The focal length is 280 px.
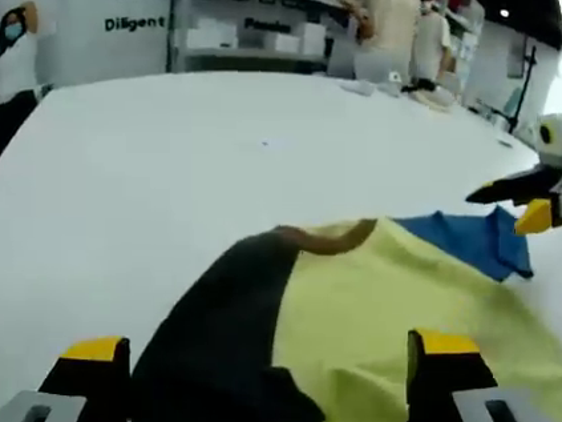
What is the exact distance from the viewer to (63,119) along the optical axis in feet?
1.474

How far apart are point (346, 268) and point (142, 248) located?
193 millimetres

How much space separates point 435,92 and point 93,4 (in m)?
2.542

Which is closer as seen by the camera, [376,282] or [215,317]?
[215,317]

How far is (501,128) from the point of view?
4.635 feet

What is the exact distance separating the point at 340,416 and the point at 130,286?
191 mm

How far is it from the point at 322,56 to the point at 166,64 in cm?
138.9

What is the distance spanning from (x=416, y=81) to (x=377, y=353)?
1.495 m

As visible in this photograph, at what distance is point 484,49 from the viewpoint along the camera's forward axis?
11.353ft

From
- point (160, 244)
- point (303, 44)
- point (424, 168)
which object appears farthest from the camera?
point (303, 44)

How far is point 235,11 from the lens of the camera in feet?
7.080

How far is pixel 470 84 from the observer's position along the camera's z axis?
379.7 centimetres

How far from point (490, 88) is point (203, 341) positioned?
5.620m

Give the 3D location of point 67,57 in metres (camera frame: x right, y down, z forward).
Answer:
(-1.748, -1.267, 1.571)

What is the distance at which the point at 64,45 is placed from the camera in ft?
4.916

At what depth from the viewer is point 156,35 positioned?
1.927m

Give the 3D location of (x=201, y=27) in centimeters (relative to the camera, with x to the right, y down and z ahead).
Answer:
(-58.3, -138.5, 174.6)

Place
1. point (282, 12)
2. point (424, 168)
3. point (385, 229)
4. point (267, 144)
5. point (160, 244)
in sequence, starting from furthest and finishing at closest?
1. point (282, 12)
2. point (424, 168)
3. point (267, 144)
4. point (385, 229)
5. point (160, 244)

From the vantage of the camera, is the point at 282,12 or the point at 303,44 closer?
the point at 303,44

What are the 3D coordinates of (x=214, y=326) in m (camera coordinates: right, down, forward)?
(-0.046, 0.083, 0.186)

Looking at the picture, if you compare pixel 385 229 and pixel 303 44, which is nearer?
pixel 385 229

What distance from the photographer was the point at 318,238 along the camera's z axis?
0.271 meters

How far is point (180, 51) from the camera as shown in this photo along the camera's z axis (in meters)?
1.613
